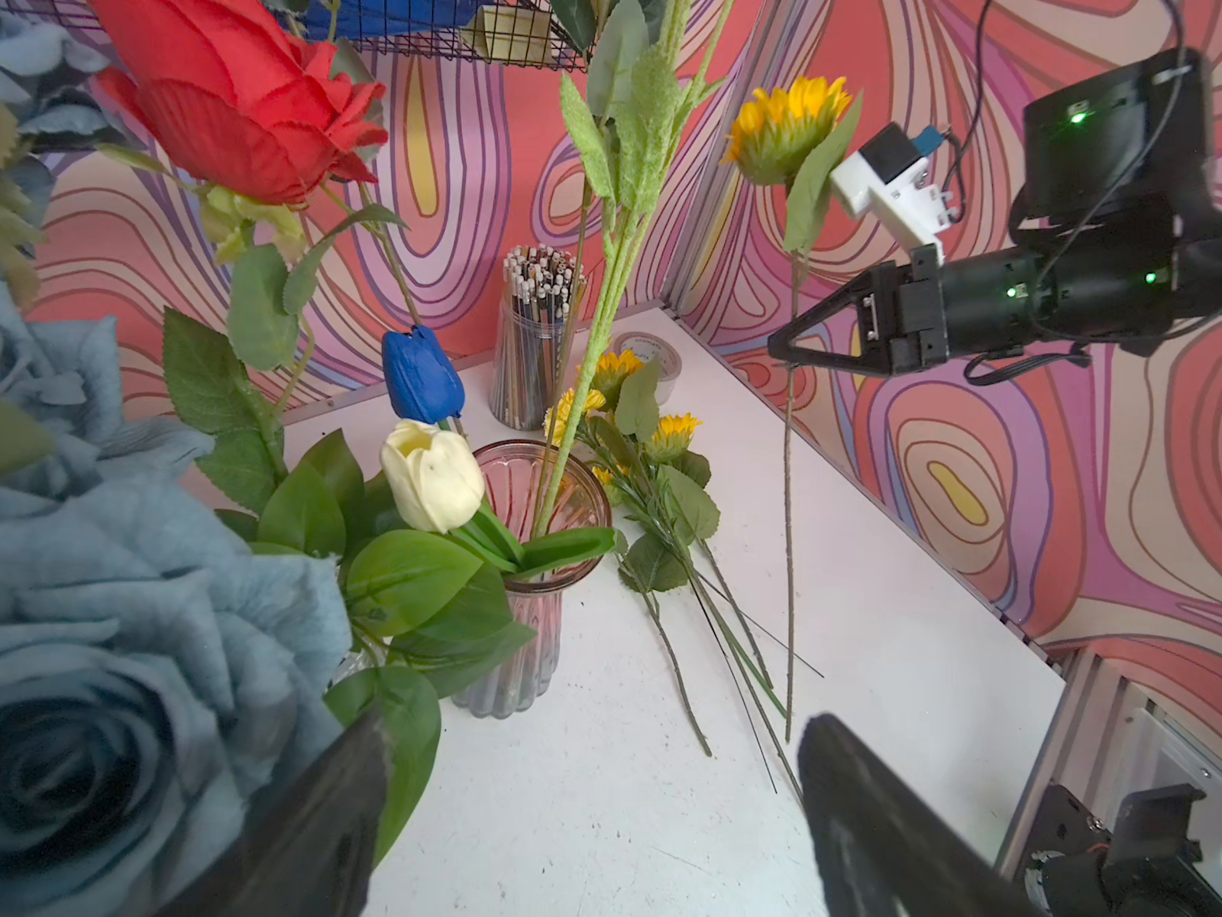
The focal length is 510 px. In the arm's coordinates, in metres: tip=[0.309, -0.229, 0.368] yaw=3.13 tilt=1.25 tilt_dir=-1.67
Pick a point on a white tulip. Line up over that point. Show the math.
White tulip: at (430, 484)
Spot straight below the gripper: (462, 916)
Gap right in the picture ≈ -0.046 m
Gap up in the picture ≈ 0.087 m
Picture right, in the arm's axes = (cos(yaw), sin(yaw)) = (cos(3.13), sin(3.13)) = (-1.000, 0.012)
Picture up, in the arm's axes = (-sin(yaw), cos(yaw)) = (-0.012, -1.000)
Move = gap right × picture right + gap up × picture up = -0.046 × (-1.000, 0.012) + 0.087 × (-0.012, -1.000) = (0.045, -0.088) m
Goal = tip + move = (0.309, -0.229) + (0.045, -0.088) = (0.354, -0.317) m
Length of the move = √(0.045² + (-0.088)²) = 0.099 m
Lined up before moving (within 0.02 m)? 0.099 ≥ 0.02, so no
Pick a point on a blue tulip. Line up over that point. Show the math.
Blue tulip: at (422, 377)
Spot straight below the gripper: (462, 916)
Gap right in the picture ≈ -0.063 m
Gap up in the picture ≈ 0.149 m
Picture right, in the arm's axes = (cos(yaw), sin(yaw)) = (cos(3.13), sin(3.13)) = (-1.000, 0.012)
Picture up, in the arm's axes = (-sin(yaw), cos(yaw)) = (-0.012, -1.000)
Move = gap right × picture right + gap up × picture up = -0.063 × (-1.000, 0.012) + 0.149 × (-0.012, -1.000) = (0.061, -0.150) m
Goal = tip + move = (0.309, -0.229) + (0.061, -0.150) = (0.370, -0.379) m
Length of the move = √(0.061² + (-0.150)²) = 0.162 m
Lined up before moving (within 0.02 m)? 0.162 ≥ 0.02, so no
